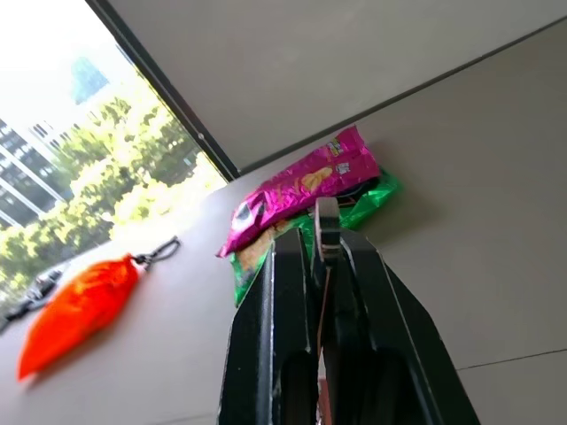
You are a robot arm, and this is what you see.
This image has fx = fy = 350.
Which is the far one, the spot at pixel (114, 310) or the spot at pixel (521, 368)?
[A] the spot at pixel (114, 310)
[B] the spot at pixel (521, 368)

A

How far into the scene is the spot at pixel (21, 396), counting from the camera?
[A] 22.4 cm
[B] 48.6 cm

B

Depth to the spot at pixel (130, 43), please.
[A] 64.2 cm
[B] 33.1 cm
[C] 124.6 cm

A

Checking: how far is the spot at pixel (395, 320) from my camera right now?
[A] 18.7 cm
[B] 3.6 cm
[C] 10.9 cm
[D] 6.3 cm

D

In this photo, does the spot at pixel (194, 303) lie less than 100 cm from the point the shot was taken from?
[A] No
[B] Yes

B

How far is the spot at pixel (130, 43) from the spot at pixel (21, 396)?
[A] 59.4 cm
[B] 41.0 cm

A

What's the range from the camera to the spot at pixel (168, 293)?
[A] 30.6 cm
[B] 47.5 cm

B

